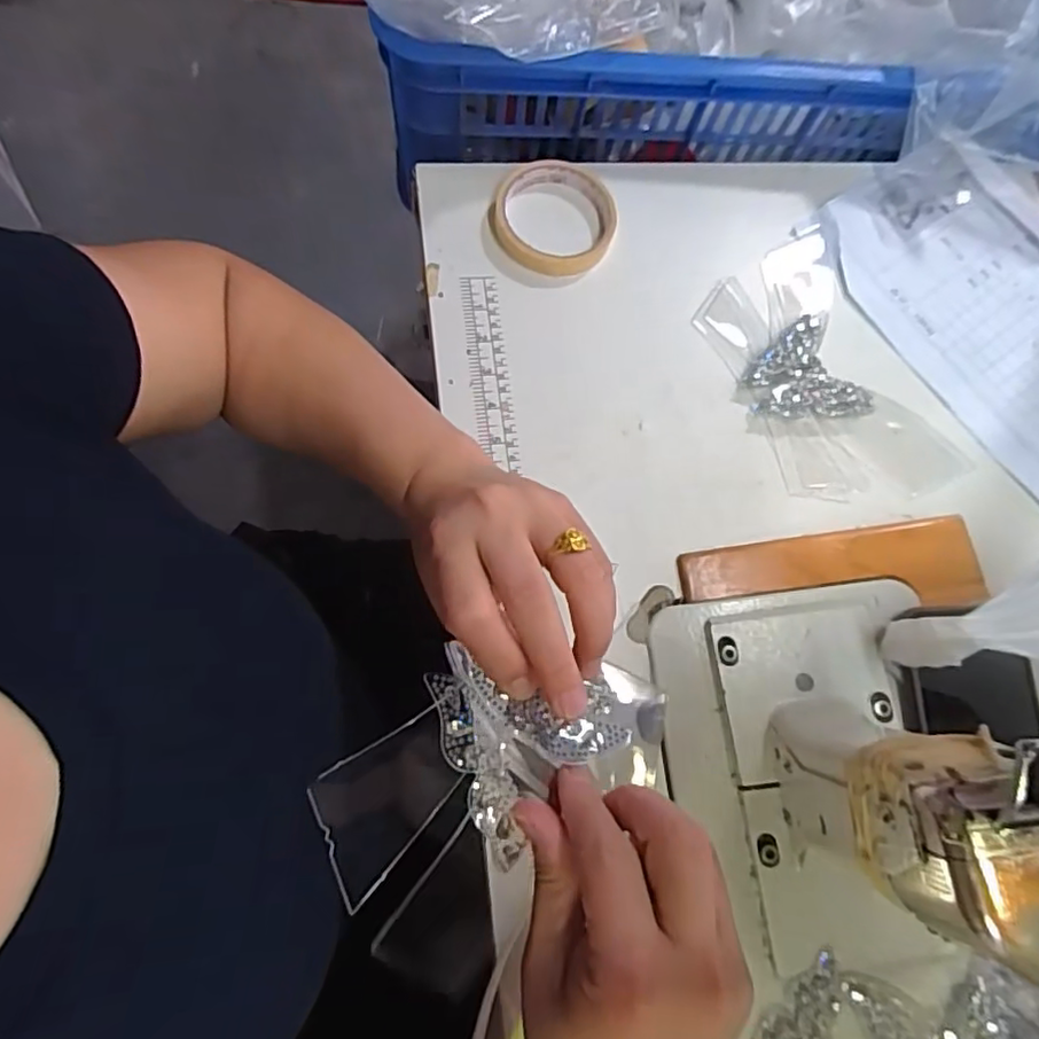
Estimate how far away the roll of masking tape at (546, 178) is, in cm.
50.1
